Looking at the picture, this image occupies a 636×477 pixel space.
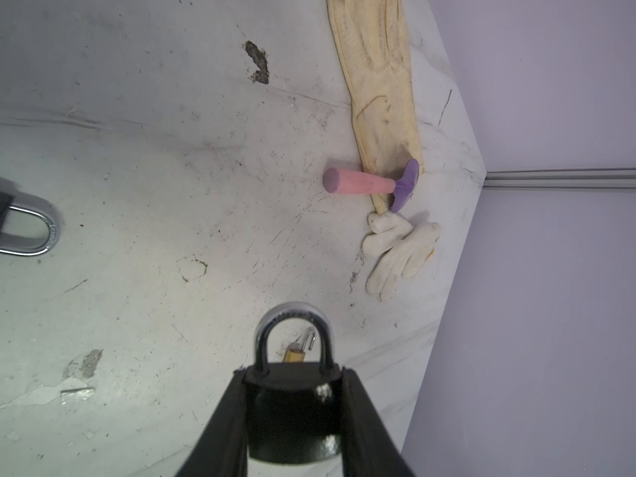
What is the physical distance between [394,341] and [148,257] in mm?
410

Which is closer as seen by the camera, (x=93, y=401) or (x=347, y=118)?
(x=93, y=401)

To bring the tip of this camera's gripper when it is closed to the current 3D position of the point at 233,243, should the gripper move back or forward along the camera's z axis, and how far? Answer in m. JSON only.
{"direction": "forward", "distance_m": 0.136}

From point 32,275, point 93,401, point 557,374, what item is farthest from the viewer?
point 557,374

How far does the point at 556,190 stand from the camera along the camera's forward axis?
2.061 ft

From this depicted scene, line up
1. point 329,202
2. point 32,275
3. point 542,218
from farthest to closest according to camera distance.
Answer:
point 542,218
point 329,202
point 32,275

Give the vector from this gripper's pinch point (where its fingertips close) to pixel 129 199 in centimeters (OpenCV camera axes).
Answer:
(-11.9, -7.4, 7.6)

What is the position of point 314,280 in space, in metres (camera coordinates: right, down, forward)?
(-0.005, 0.045, 0.310)

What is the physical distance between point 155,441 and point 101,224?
0.542 feet

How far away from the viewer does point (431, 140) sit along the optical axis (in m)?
0.458

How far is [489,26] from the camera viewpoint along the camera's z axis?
1.371 ft

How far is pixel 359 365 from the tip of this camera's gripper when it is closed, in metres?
0.339

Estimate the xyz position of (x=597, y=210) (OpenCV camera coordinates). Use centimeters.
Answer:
(54.8, -5.3, 57.9)

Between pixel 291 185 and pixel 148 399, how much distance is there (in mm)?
207

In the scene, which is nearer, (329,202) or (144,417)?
(144,417)

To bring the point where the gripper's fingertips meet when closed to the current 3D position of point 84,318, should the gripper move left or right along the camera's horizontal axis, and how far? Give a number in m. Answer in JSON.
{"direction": "left", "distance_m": 0.142}

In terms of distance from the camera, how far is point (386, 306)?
432 mm

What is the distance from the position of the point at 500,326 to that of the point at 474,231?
0.209 m

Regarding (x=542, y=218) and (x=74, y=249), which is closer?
(x=74, y=249)

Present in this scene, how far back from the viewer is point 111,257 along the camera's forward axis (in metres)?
0.168

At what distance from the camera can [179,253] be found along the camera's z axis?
0.650 ft

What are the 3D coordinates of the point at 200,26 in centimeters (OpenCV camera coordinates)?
(-8.6, -14.4, 18.7)

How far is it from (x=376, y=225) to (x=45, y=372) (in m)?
0.338

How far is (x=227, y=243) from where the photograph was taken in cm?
22.5

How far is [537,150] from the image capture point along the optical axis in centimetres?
59.5

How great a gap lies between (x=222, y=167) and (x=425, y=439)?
669 millimetres

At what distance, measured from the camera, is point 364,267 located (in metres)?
0.375
